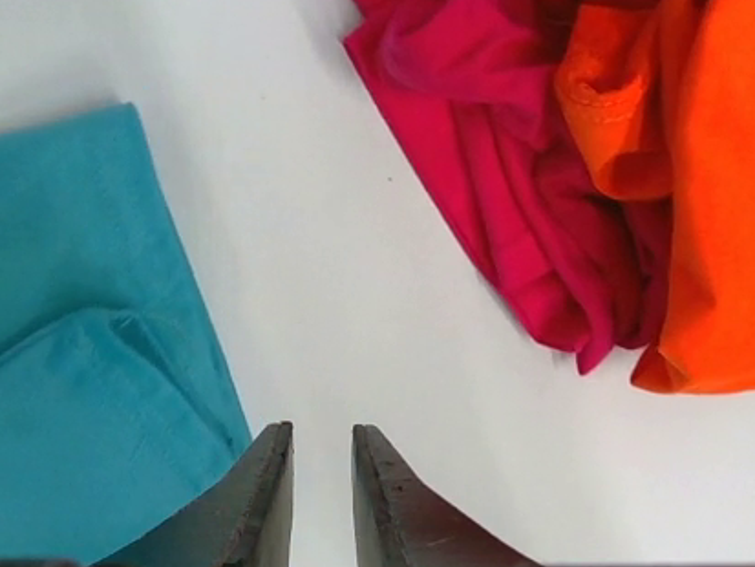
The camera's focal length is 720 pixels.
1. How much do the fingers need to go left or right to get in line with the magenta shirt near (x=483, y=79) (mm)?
right: 51mm
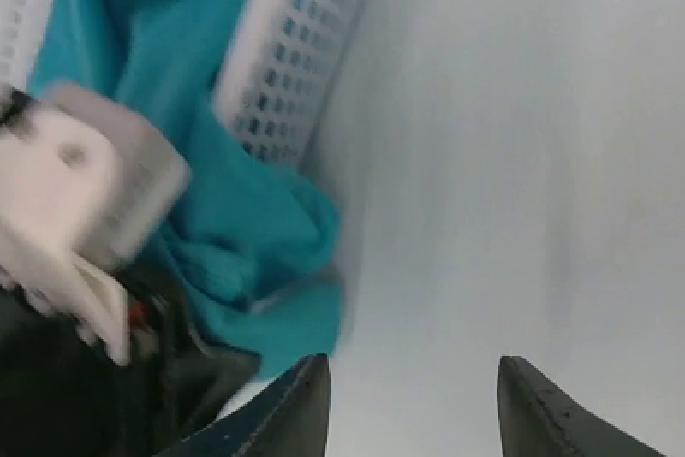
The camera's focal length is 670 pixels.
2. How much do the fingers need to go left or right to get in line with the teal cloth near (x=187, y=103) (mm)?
left: 89mm
